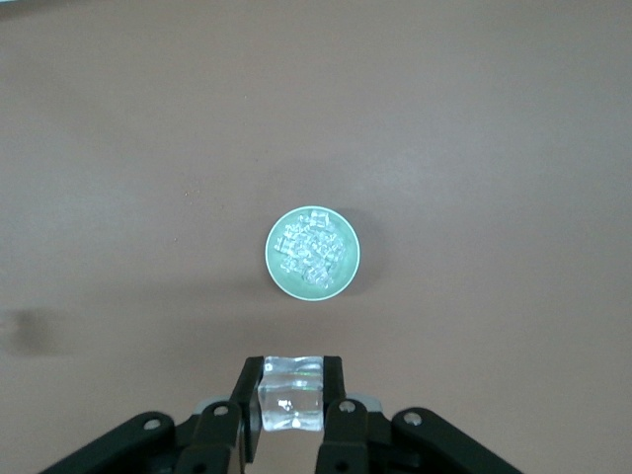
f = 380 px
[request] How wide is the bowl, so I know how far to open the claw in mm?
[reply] 136
